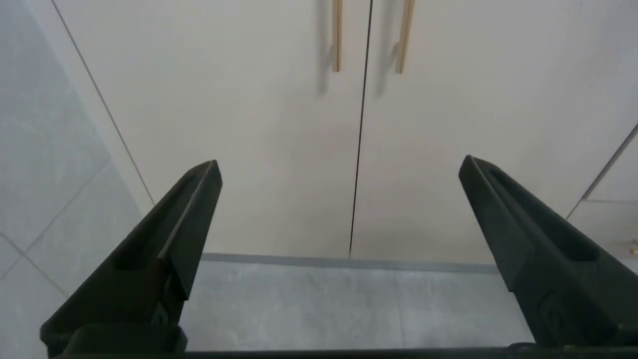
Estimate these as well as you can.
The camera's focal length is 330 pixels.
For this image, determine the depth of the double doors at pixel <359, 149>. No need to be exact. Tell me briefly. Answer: About 48 cm.
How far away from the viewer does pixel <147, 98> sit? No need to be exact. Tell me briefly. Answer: 45 cm from the camera.
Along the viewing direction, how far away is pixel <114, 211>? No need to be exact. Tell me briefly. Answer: That's 54 cm.
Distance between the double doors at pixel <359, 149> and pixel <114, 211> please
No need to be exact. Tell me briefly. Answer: Just about 42 cm.
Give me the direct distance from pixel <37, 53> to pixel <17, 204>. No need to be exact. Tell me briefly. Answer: I get 19 cm.
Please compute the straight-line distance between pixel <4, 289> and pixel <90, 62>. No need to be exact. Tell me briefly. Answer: ~29 cm
